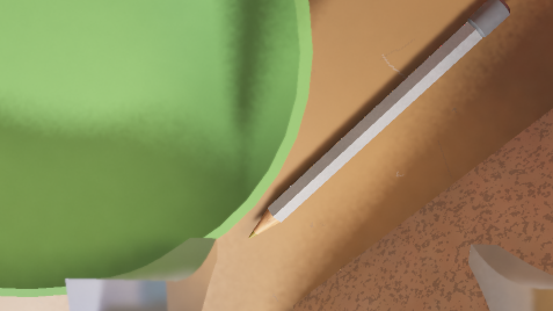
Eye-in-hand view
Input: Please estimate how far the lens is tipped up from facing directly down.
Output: 32 degrees
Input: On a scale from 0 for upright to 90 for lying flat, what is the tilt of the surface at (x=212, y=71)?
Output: 55 degrees
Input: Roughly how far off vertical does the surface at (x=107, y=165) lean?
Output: 65 degrees
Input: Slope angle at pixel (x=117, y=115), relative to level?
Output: 0 degrees
